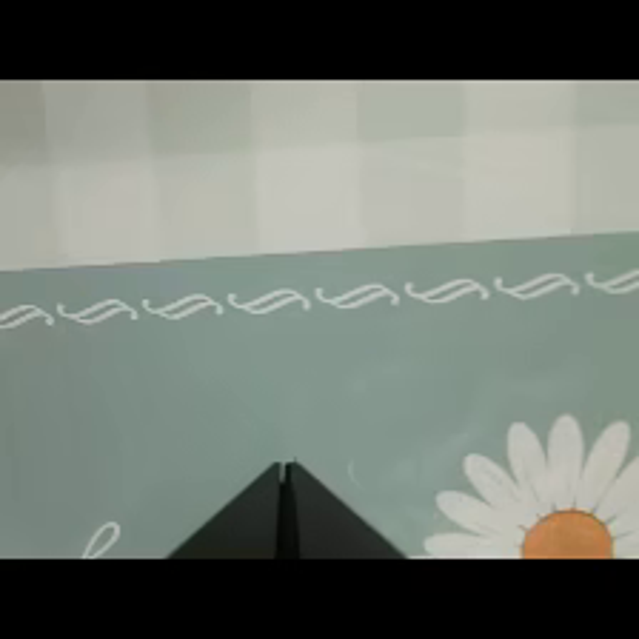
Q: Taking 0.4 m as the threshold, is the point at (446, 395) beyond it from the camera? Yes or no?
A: No
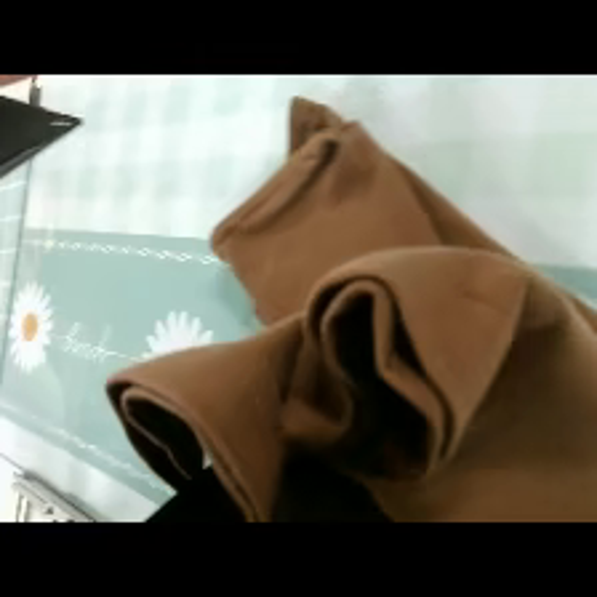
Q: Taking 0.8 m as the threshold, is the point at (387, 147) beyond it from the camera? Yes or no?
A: No
